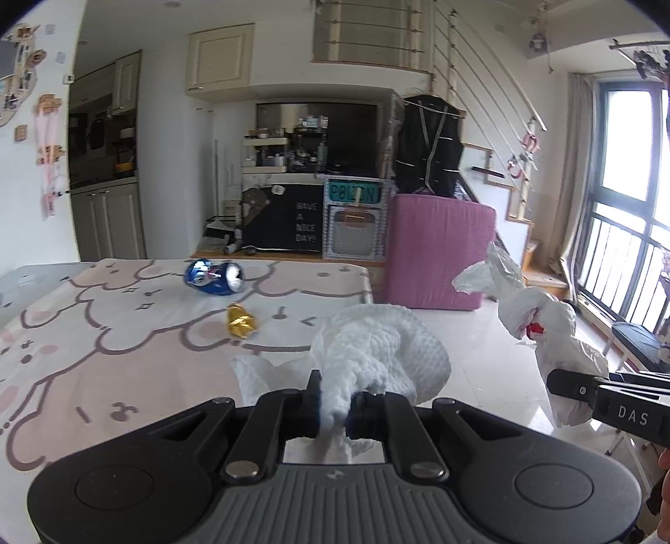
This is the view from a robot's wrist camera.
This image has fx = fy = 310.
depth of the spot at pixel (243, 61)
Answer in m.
roughly 1.493 meters
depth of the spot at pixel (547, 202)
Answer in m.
roughly 2.272 meters
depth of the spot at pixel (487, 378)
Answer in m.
roughly 1.467 meters
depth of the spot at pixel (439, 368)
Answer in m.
roughly 0.161 meters
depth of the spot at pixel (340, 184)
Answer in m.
roughly 1.929 meters
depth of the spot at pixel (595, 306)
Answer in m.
roughly 2.021 meters
